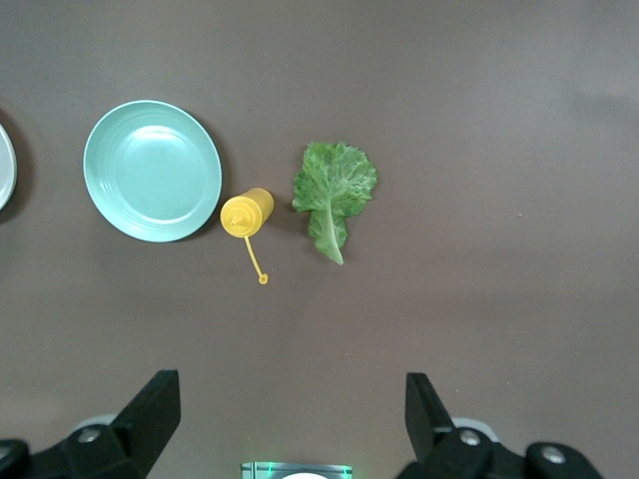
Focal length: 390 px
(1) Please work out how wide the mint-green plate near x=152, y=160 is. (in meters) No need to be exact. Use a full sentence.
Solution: The physical width of the mint-green plate near x=152, y=160 comes out to 0.20 m.
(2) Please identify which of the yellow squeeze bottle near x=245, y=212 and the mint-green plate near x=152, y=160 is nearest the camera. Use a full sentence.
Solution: The yellow squeeze bottle near x=245, y=212 and the mint-green plate near x=152, y=160 differ in depth, and the closer of them is the yellow squeeze bottle.
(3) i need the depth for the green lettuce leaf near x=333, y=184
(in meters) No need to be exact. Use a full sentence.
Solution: Measured from the camera, the green lettuce leaf near x=333, y=184 is 0.55 m away.
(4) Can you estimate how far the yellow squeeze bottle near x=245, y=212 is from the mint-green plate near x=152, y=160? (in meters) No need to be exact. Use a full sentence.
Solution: The actual distance between the mint-green plate near x=152, y=160 and the yellow squeeze bottle near x=245, y=212 is close to 0.23 m.
